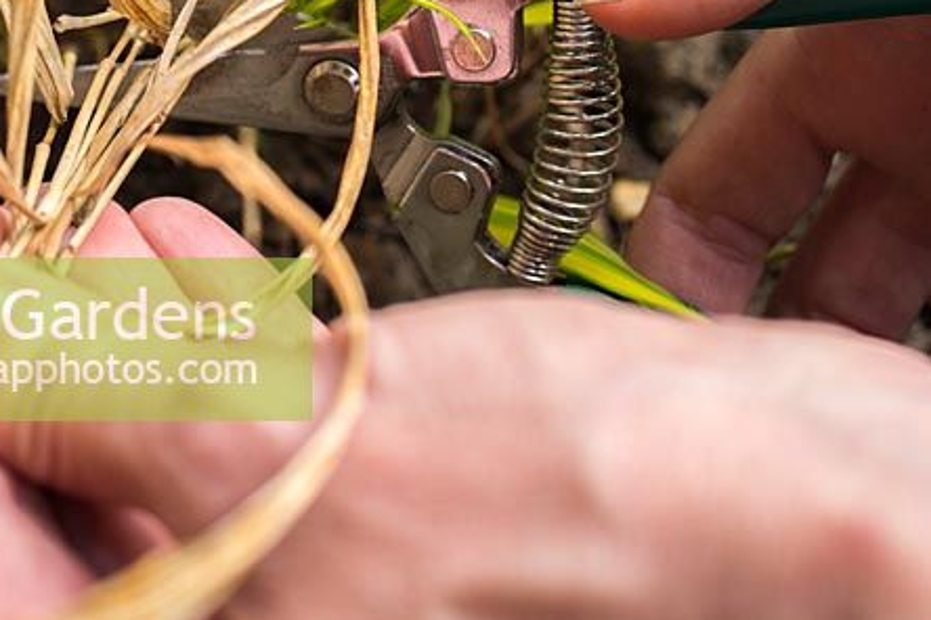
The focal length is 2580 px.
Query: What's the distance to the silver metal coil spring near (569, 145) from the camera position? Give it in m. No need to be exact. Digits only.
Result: 0.36
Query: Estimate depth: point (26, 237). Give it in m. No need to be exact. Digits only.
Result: 0.33
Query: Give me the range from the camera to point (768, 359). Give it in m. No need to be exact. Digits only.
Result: 0.30
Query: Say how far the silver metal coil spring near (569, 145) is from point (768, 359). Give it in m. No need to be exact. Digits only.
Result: 0.06
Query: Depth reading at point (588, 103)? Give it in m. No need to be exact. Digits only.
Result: 0.36
